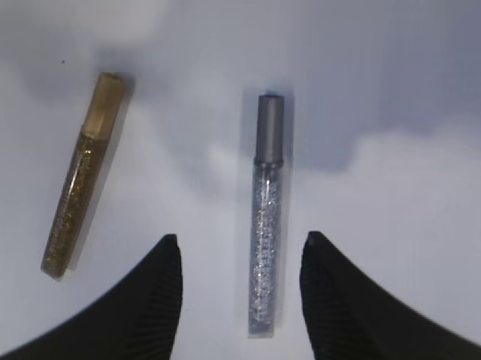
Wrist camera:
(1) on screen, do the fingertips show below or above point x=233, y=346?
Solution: above
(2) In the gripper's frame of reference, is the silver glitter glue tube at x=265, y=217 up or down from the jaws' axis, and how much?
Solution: 2.1 cm down
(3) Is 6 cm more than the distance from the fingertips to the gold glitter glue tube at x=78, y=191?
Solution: no
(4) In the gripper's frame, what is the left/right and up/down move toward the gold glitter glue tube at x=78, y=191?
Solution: 8.4 cm left; 2.1 cm down
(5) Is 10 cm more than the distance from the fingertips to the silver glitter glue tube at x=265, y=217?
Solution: yes
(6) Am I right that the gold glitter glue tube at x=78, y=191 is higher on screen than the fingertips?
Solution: yes
